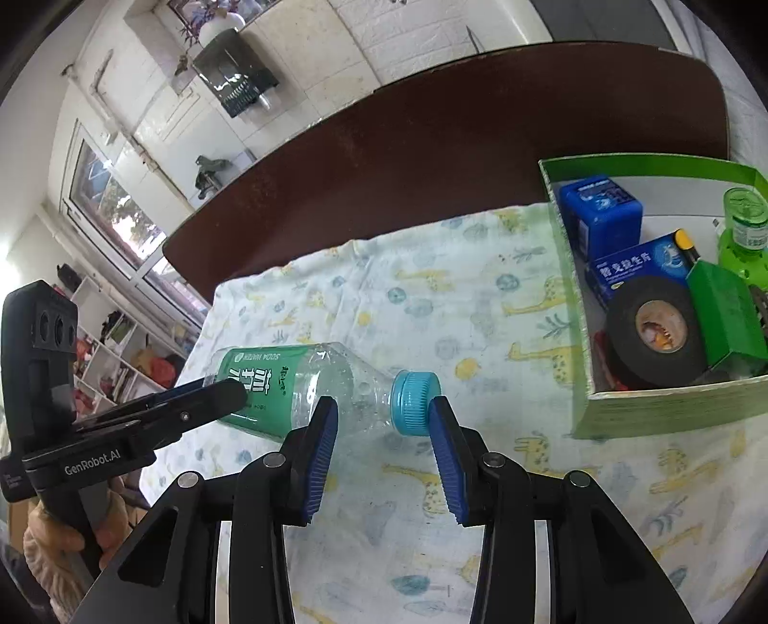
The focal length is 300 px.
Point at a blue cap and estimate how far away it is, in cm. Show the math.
Pixel: (414, 390)
Edge pixels: (412, 435), (418, 372)
Span in the image = √((418 − 412)² + (435 − 372)²) = 63 px
Real span ≈ 2.7 cm
Depth = focal length × real span ÷ span in the image = 300 × 2.7 ÷ 63 = 12.9 cm
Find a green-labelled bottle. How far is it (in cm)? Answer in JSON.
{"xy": [283, 380], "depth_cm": 13.8}
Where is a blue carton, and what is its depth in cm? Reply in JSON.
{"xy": [601, 215], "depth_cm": 15.0}
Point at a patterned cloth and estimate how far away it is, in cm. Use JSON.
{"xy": [465, 300], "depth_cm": 23.8}
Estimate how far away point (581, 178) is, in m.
0.188
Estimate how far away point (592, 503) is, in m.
0.052
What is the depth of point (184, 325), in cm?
203.1
